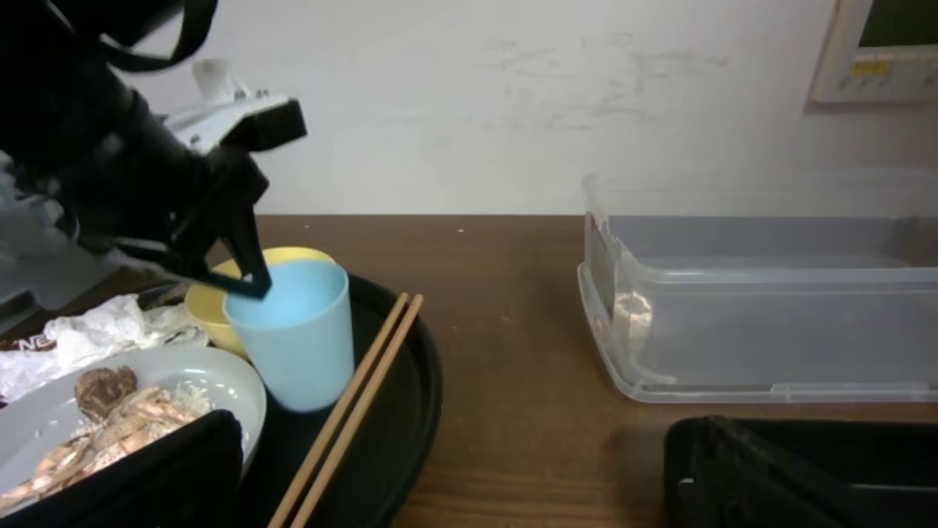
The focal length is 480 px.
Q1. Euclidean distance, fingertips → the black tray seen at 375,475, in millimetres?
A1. 217mm

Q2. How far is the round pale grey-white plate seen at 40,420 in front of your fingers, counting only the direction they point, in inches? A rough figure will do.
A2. 7in

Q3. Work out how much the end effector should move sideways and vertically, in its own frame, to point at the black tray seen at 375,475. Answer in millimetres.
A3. 54mm left and 163mm down

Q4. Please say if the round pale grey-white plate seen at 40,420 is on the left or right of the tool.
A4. left

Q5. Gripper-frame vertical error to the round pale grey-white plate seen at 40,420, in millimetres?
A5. 159mm down

